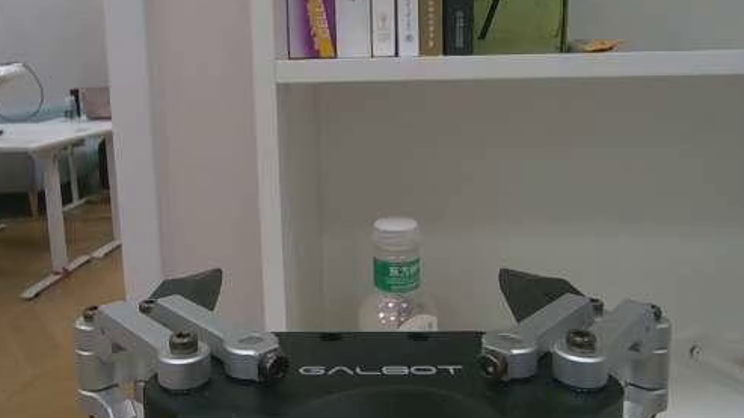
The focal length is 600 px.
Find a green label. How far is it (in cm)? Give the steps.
Position in the image: (397, 278)
Endpoints: (375, 275), (418, 275)
Size in pixels = 418 - 375 = 43 px
Real size ≈ 3.8 cm
Distance = focal length × real size / size in pixels = 600 × 3.8 / 43 = 53.0 cm
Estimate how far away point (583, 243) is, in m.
0.701
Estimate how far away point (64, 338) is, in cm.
235.0
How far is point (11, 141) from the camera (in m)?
3.046
